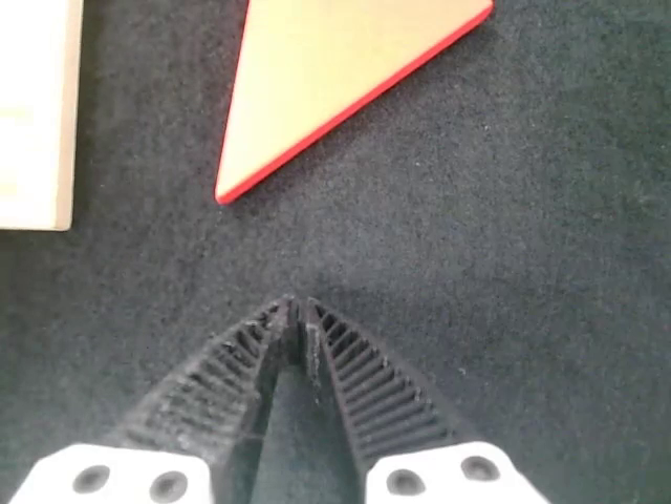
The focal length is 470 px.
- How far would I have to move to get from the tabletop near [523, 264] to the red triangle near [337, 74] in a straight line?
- 0.076 m
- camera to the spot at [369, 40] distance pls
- 0.139 m
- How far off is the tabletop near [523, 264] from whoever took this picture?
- 0.135 m
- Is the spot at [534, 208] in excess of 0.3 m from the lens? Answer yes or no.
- No
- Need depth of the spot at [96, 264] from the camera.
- 0.139 m
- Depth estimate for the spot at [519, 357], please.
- 0.135 m
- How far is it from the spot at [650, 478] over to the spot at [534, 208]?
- 0.082 m
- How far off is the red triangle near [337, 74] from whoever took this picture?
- 0.139 m
